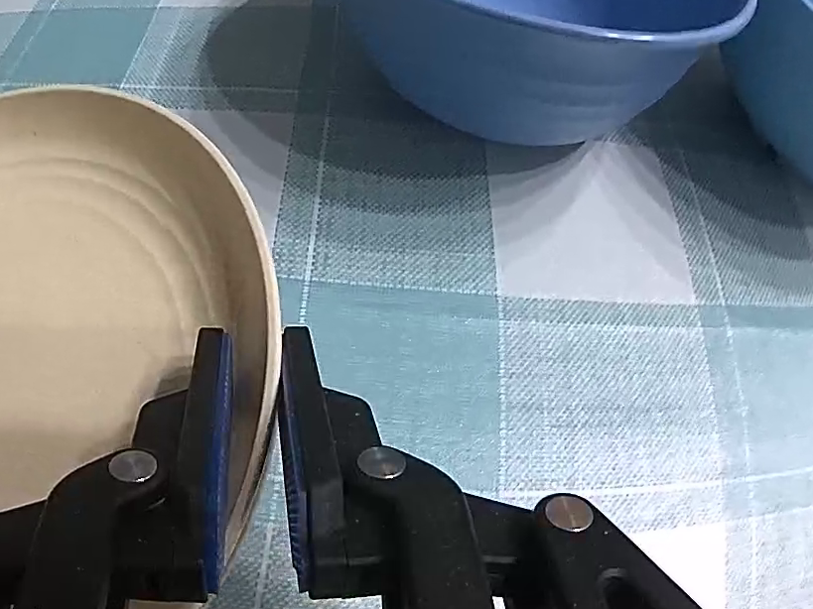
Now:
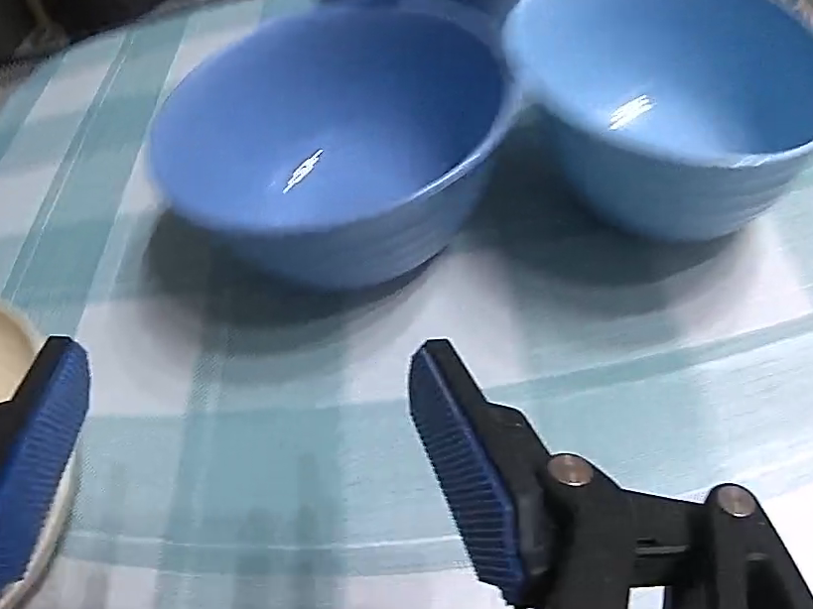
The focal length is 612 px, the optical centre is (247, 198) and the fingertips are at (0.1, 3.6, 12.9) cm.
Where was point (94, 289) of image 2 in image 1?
[127, 85]
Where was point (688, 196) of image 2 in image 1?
out of view
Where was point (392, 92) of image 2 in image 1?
out of view
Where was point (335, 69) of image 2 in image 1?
out of view
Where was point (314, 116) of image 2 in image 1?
out of view
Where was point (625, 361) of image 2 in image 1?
[785, 306]
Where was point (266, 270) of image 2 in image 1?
[396, 86]
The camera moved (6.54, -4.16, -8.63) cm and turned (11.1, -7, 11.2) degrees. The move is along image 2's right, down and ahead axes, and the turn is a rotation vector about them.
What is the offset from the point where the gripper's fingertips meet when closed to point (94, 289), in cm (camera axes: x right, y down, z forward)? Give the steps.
Same point in image 1: (127, 85)
Lens distortion: small
Without the rotation = (127, 85) rotated by (-11.1, 7, -11.2) degrees = (196, 223)
Disparity in x = 196 - 94 = 102 px
Pixels from centre = 196 - 247 = -51 px
Depth = (focal length × move right - pixels from centre × move ahead) / disparity = (612 × 6.54 - (-51) × (-8.63)) / 102 = (4002.48 - 440.13) / 102 = 3562.35 / 102 = 34.9 cm
Right of the camera ≈ -9.0 cm
Down from the camera ≈ 5.3 cm
Offset = (right, down, depth) - fingertips = (-9.0, 5.3, 34.9) - (0.1, 3.6, 12.9) = (-9.1, 1.7, 22.0) cm
Between the fingers? no
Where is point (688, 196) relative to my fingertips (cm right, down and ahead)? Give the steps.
Same point in image 1: out of view, so can't triangulate
Estimated depth ≈ 18.5 cm
Right of the camera ≈ 16.5 cm
Down from the camera ≈ -0.1 cm
Offset = (right, down, depth) - fingertips = (16.5, -0.1, 18.5) - (0.1, 3.6, 12.9) = (16.4, -3.7, 5.6) cm
Between the fingers? no
